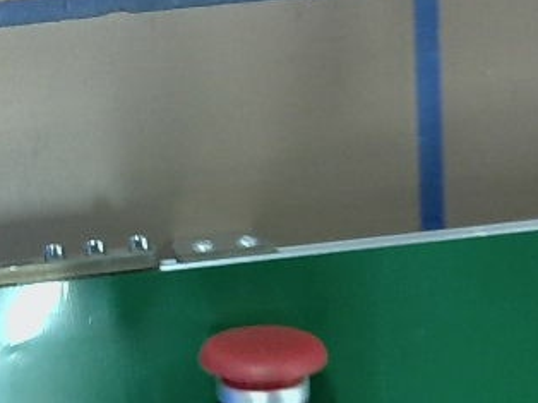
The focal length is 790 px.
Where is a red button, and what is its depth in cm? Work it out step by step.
Location: (259, 359)
Opposite edges: (199, 358), (328, 358)
Size in pixels = 328 - 199 = 129 px
Actual size ≈ 4.2 cm
Depth = focal length · actual size / size in pixels = 790 · 4.2 / 129 = 25.7 cm
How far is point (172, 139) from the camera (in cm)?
32.3
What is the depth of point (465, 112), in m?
0.320
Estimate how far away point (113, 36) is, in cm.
31.6
